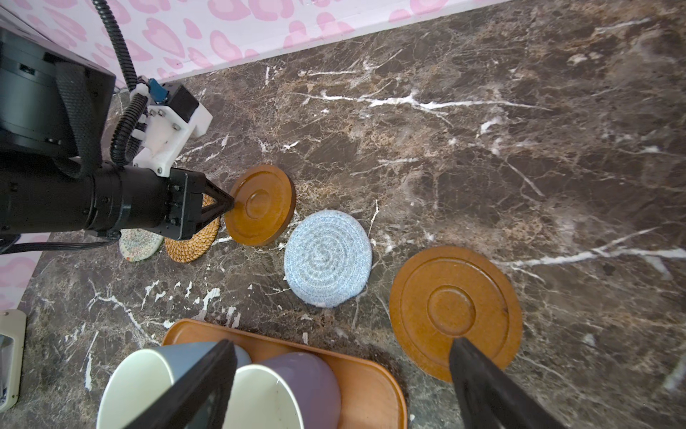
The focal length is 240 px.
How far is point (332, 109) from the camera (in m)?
0.34
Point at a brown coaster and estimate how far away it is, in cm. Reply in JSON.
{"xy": [453, 297], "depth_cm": 22.2}
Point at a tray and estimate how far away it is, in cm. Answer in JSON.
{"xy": [372, 401], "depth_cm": 22.3}
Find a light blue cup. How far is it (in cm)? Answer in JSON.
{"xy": [151, 368], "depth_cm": 21.2}
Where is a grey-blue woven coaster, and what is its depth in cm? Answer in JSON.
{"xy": [327, 260], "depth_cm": 27.5}
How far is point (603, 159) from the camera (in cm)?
21.9
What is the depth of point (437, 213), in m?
0.25
